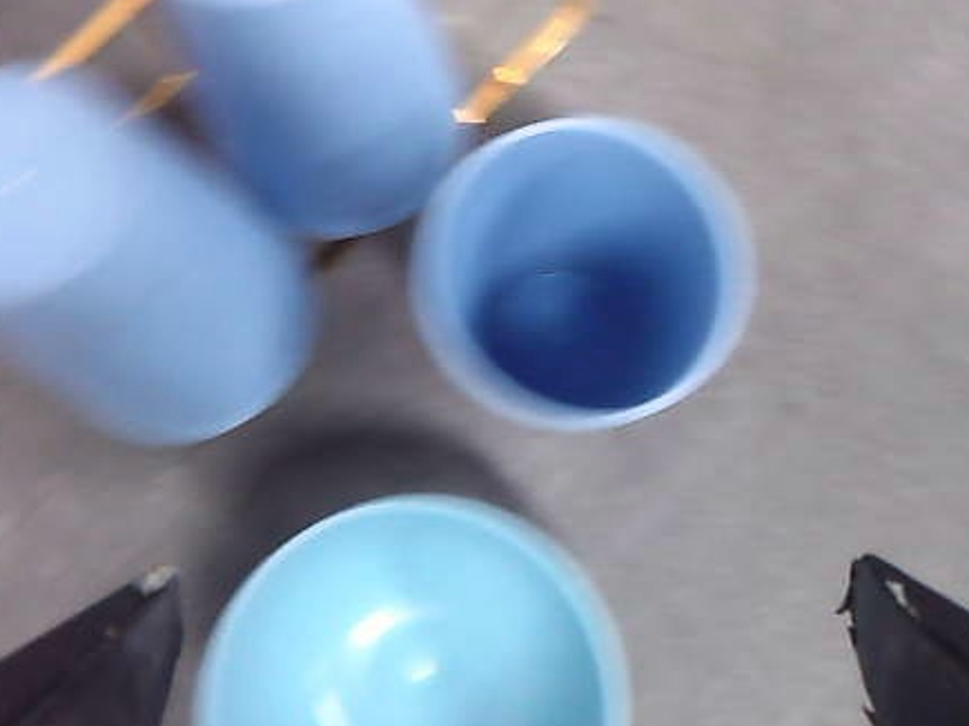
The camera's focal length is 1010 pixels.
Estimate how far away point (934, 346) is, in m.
0.34
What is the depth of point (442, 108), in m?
0.29
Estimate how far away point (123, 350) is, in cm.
25.0
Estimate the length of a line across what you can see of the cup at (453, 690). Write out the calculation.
Real size ≈ 12.2 cm
Opposite edges: (197, 690), (627, 690)
Size in the image = 627 − 197 = 430 px
